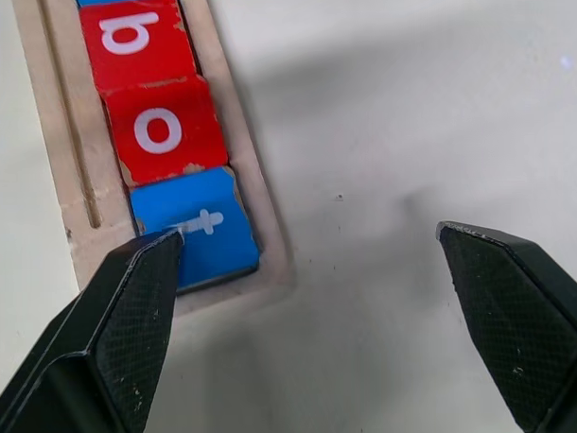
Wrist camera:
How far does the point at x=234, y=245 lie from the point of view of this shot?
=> Roughly 0.109 m
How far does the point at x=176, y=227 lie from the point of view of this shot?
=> Roughly 0.106 m
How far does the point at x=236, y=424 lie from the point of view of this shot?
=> Roughly 0.115 m
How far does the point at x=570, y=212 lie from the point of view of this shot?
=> Roughly 0.149 m
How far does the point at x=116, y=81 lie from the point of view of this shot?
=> Roughly 0.111 m
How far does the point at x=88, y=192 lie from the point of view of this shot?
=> Roughly 0.110 m
